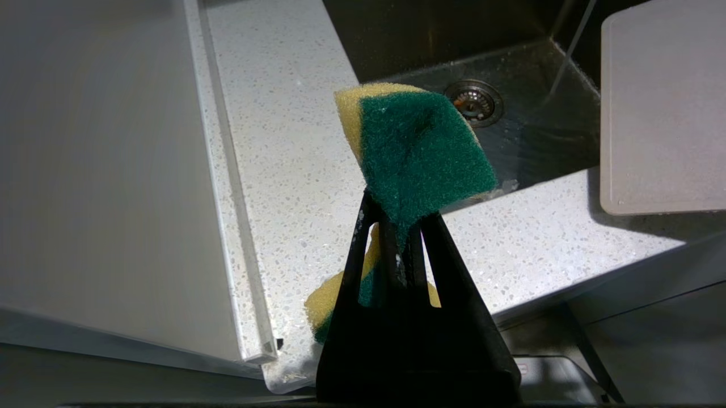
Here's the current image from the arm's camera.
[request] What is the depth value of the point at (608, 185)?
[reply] roughly 0.318 meters
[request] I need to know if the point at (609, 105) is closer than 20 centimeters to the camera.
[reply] nope
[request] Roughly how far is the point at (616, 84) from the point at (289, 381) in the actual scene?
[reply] roughly 0.399 meters
